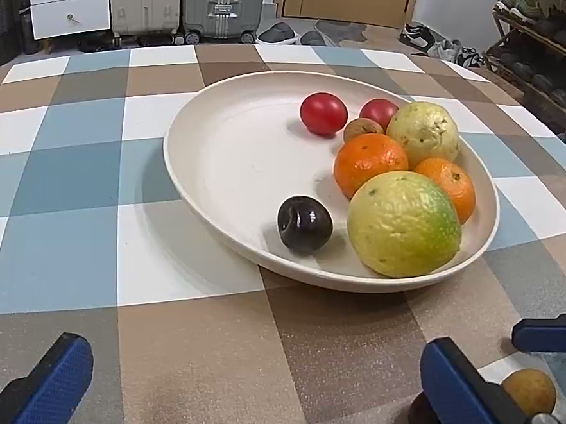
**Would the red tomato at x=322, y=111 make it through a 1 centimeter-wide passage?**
No

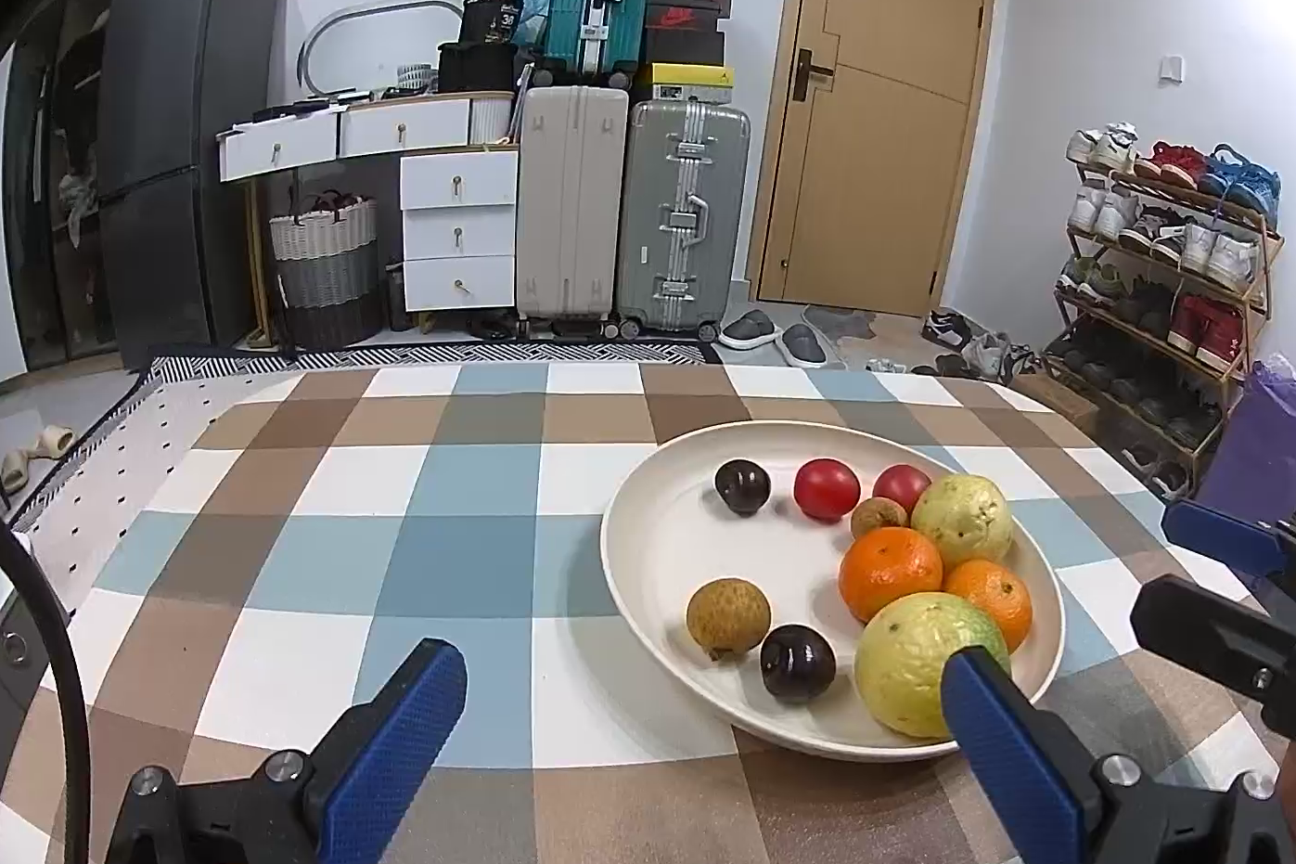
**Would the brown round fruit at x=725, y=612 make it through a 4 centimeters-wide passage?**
Yes

